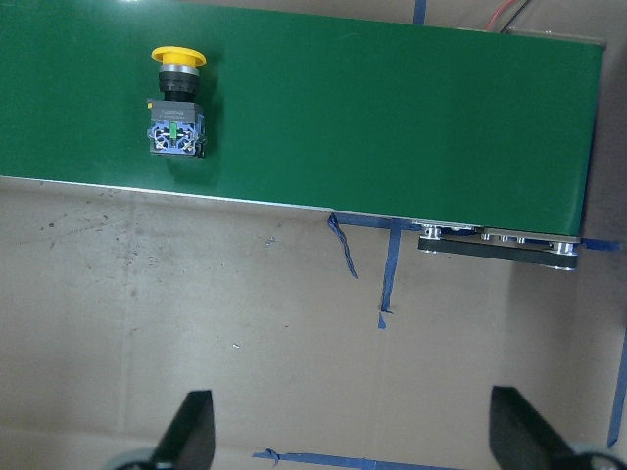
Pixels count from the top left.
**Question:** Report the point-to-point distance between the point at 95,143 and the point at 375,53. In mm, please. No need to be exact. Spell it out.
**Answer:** two hundred thirty-four millimetres

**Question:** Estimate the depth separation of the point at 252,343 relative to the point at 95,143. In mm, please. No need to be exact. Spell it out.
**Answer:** eighty-three millimetres

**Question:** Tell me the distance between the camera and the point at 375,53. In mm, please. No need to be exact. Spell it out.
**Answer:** three hundred fifty-four millimetres

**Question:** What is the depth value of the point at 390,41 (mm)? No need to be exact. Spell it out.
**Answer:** three hundred fifty-three millimetres

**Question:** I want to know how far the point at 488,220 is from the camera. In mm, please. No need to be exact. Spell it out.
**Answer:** three hundred fifty-nine millimetres

